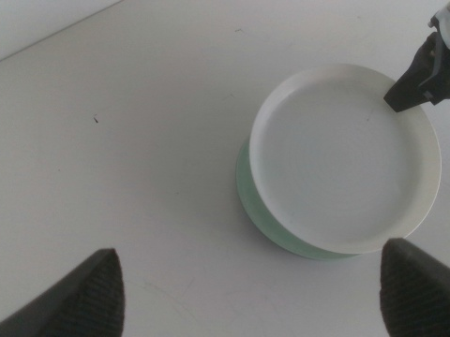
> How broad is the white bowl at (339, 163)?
17.8 centimetres
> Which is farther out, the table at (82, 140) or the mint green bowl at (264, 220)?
the table
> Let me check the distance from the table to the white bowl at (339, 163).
29.2 centimetres
